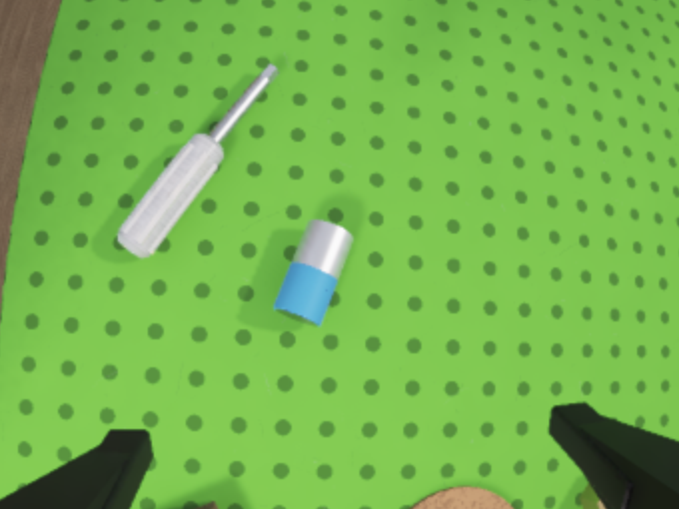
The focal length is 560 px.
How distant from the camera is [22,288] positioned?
0.273 metres

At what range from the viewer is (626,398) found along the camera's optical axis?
0.327m

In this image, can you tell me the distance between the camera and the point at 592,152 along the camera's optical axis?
1.177 ft

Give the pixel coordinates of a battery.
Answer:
[314, 272]

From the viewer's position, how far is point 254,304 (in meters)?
0.296

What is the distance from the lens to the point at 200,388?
0.923ft

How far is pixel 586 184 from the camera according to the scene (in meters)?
0.352

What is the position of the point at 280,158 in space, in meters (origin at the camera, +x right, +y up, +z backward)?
(-0.033, 0.055, -0.315)

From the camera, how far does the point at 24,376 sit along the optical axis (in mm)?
264

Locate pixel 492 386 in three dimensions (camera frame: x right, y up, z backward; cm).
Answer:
(8.9, -7.5, -31.1)

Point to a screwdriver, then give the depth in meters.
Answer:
(186,176), 0.281 meters

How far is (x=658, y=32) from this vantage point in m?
0.403
